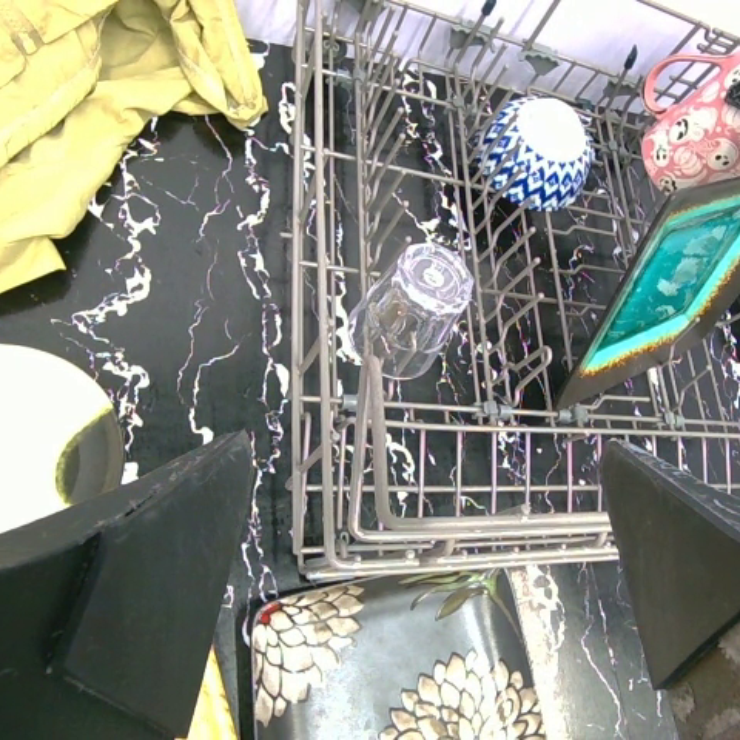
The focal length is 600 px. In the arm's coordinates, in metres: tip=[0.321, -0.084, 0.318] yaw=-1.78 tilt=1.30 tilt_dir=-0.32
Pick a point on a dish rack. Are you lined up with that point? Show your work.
Dish rack: at (484, 481)
Spot straight below the gripper: (264, 567)
Gap right in the picture ≈ 0.169 m
Gap up in the picture ≈ 0.076 m
Picture right, in the arm's axes = (cos(yaw), sin(yaw)) = (cos(-1.78), sin(-1.78)) = (-0.208, -0.978)
Picture up, in the arm's axes = (-sin(yaw), cos(yaw)) = (0.978, -0.208)
Move = gap right × picture right + gap up × picture up = 0.169 × (-0.208, -0.978) + 0.076 × (0.978, -0.208) = (0.039, -0.181) m
New position = tip + move = (0.321, -0.084) + (0.039, -0.181) = (0.360, -0.265) m
Distance to move = √(0.039² + (-0.181)²) = 0.185 m
Lined up (within 0.02 m)? 0.185 ≥ 0.02, so no
